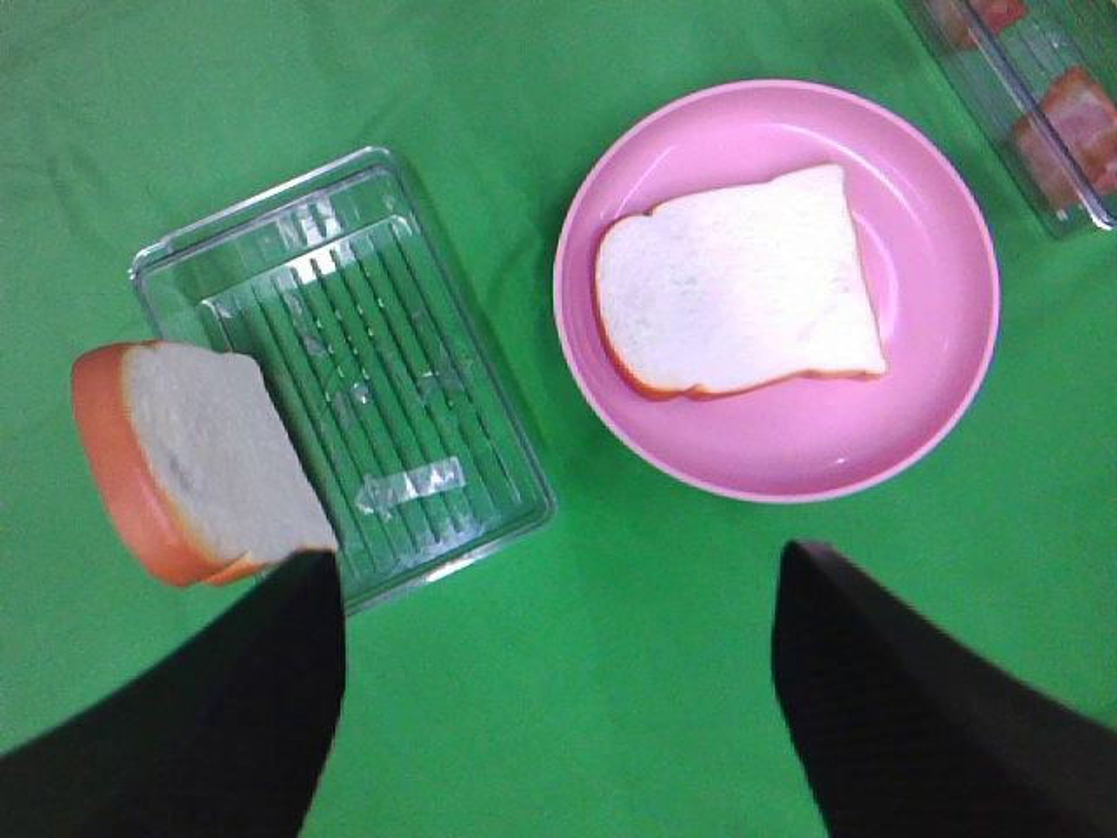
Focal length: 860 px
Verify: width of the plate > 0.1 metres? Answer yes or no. Yes.
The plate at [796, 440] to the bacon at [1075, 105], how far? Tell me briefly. roughly 0.190 metres
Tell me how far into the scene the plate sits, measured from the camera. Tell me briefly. 0.428 metres.
